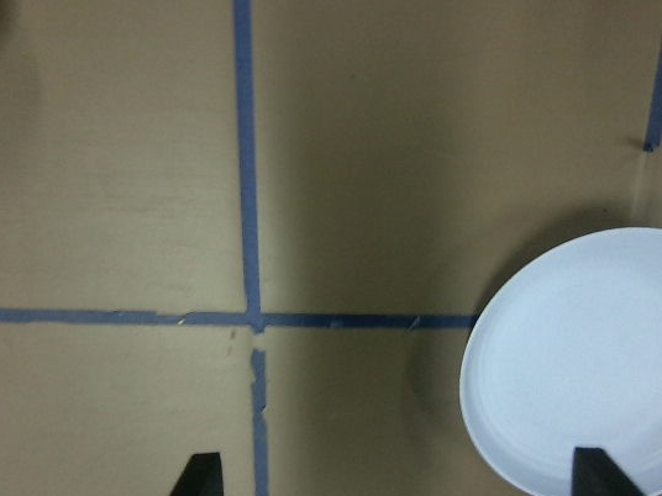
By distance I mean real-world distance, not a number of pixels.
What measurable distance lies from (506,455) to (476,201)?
0.186 m

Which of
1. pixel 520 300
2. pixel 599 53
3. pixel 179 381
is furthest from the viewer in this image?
pixel 179 381

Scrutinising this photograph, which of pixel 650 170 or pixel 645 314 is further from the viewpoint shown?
pixel 645 314

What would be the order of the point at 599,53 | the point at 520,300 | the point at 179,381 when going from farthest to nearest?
the point at 179,381, the point at 520,300, the point at 599,53

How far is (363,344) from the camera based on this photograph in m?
0.414

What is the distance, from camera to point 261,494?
45.6 cm

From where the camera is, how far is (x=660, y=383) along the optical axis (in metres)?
0.410

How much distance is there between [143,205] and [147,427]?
0.176 meters

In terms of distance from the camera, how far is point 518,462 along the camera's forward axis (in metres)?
0.409

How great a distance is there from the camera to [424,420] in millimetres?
430

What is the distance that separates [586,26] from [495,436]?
280 millimetres

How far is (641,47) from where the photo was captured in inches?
13.62

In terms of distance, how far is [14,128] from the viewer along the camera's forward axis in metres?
0.377

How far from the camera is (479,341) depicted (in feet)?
1.261

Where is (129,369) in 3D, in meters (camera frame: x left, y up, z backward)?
(0.150, -0.090, -0.428)

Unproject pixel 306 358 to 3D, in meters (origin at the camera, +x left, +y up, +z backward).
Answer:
(0.018, -0.081, -0.419)

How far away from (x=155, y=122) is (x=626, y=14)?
0.300 metres

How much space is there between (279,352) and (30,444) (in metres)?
0.215

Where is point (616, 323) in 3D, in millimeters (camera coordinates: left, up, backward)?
(-203, -54, -397)

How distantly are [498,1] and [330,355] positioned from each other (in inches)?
10.24

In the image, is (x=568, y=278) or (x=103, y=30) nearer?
(x=103, y=30)

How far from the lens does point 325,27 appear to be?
35.1cm
